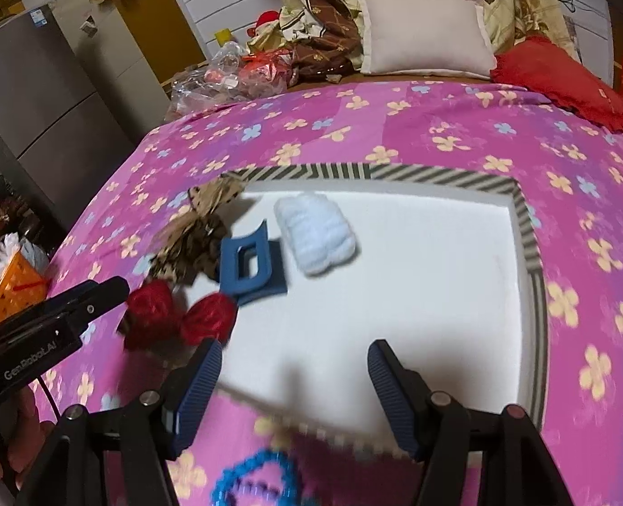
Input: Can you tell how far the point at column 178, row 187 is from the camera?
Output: The camera is 43.1 centimeters from the point at column 178, row 187.
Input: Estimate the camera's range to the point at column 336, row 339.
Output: Somewhere near 19.0 centimeters.
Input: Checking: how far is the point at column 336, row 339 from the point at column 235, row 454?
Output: Estimated: 11.3 centimeters.
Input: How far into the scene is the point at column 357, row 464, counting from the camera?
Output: The point at column 357, row 464 sits about 13.1 centimeters away.
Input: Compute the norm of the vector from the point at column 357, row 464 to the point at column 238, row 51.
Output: Roughly 107.4 centimeters.
